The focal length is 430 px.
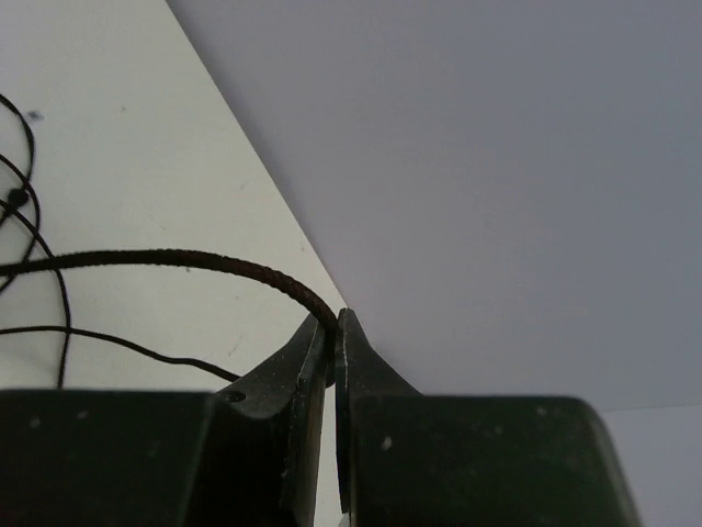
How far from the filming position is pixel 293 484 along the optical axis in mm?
65

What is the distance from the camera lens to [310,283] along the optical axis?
0.672 metres

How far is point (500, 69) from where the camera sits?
473 mm

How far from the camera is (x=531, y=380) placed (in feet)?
2.086

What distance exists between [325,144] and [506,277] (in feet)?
1.027

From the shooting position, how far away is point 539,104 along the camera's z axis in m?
0.472

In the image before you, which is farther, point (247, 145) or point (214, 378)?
point (247, 145)

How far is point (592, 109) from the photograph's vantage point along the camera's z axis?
0.452m

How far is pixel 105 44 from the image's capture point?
0.520 meters

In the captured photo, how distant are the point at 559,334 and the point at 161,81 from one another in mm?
635

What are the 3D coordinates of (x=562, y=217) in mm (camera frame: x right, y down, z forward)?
(254, -63, 514)

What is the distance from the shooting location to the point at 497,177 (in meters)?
0.527

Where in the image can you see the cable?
(166, 260)

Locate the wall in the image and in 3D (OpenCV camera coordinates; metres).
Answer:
(494, 165), at (0.174, -0.128, 0.523)

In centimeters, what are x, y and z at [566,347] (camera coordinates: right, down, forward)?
(29.6, 10.6, 58.7)

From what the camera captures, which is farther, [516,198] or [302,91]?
[302,91]

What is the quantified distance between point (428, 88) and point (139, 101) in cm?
35.8

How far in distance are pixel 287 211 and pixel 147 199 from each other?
22.7cm

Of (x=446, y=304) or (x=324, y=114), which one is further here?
(x=446, y=304)
